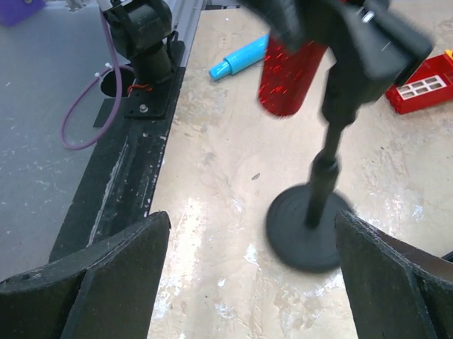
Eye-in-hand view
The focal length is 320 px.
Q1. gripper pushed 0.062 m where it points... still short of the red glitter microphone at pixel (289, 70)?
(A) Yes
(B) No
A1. (A)

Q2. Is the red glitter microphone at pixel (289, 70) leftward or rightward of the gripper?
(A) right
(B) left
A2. (A)

